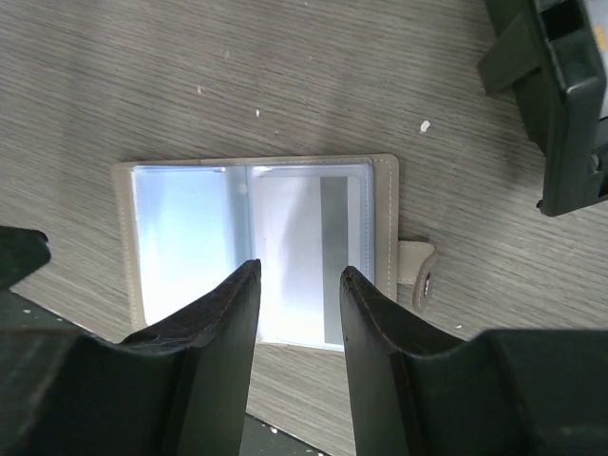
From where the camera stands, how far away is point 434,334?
7.9cm

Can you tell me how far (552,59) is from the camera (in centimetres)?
8.2

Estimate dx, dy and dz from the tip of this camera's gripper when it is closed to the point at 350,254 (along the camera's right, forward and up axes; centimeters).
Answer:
(2.5, 3.2, 0.5)

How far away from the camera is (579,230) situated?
0.509ft

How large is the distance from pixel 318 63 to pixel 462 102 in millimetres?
66

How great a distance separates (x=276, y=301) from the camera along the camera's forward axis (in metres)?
0.195

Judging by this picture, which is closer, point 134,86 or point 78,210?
point 134,86

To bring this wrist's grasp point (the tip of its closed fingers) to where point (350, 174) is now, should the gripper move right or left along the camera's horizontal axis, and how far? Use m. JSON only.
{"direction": "right", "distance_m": 0.024}

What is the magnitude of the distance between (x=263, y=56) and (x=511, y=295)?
161mm

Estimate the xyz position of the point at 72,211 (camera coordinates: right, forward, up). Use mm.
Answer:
(-146, 231, 10)

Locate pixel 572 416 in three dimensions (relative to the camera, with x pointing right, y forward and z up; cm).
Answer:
(2.2, 3.0, -1.6)

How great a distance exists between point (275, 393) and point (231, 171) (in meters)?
0.131

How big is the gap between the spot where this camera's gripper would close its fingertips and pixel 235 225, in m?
0.058

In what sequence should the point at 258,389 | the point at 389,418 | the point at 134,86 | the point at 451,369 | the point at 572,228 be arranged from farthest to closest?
the point at 258,389 > the point at 134,86 > the point at 572,228 > the point at 389,418 > the point at 451,369

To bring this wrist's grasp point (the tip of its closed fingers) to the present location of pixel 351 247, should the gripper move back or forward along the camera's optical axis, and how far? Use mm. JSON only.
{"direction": "forward", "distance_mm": 31}

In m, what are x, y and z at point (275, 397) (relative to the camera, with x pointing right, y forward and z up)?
(-0.018, 0.219, -0.100)

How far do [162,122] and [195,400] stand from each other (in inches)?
6.76

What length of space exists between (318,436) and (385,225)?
0.132m

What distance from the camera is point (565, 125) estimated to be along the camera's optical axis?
0.296 feet

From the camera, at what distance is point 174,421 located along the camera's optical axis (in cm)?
6.1

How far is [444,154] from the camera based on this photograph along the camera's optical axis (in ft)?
0.538

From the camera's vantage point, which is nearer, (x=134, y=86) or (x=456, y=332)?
(x=456, y=332)

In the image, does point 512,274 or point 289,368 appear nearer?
point 512,274

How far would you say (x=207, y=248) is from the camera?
0.199 meters

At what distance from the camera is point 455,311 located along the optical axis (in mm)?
177

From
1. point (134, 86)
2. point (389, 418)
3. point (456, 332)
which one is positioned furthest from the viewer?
point (134, 86)

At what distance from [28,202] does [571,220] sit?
306mm
